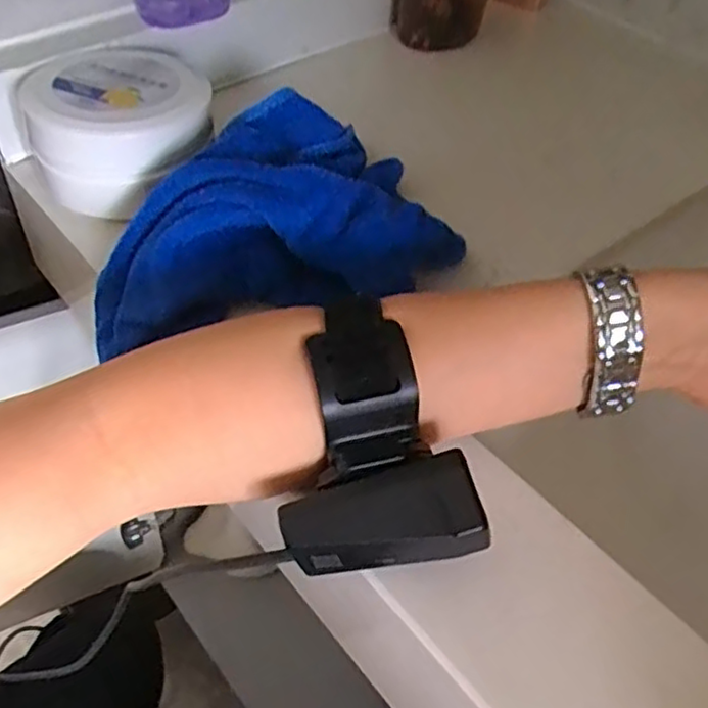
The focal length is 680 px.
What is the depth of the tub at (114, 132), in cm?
39.5
